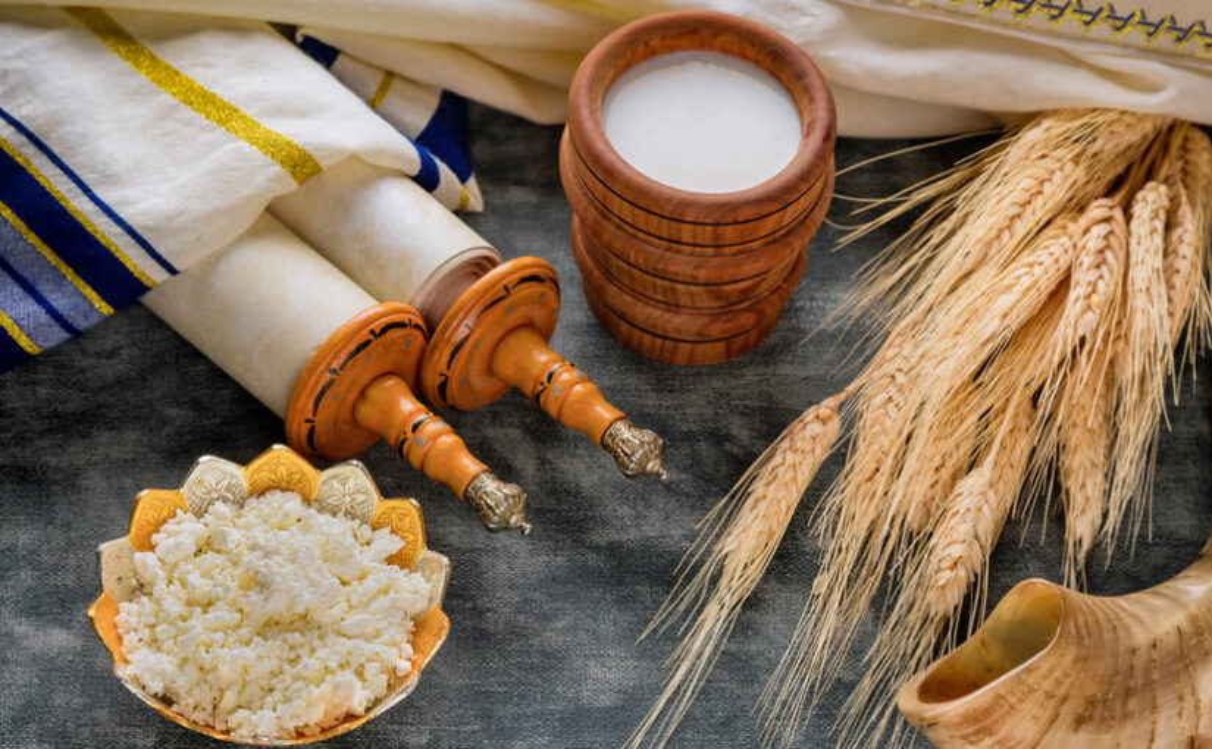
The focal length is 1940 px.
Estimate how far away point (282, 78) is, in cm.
75.8
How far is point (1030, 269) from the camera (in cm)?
73.1
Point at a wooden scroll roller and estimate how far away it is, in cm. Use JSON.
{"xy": [462, 304], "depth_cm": 70.8}
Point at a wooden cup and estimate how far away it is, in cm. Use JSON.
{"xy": [677, 201], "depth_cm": 67.5}
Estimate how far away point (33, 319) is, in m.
0.725
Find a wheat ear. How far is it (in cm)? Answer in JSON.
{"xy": [1139, 359], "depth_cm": 72.3}
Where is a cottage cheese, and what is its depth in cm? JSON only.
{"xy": [271, 616], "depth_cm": 65.4}
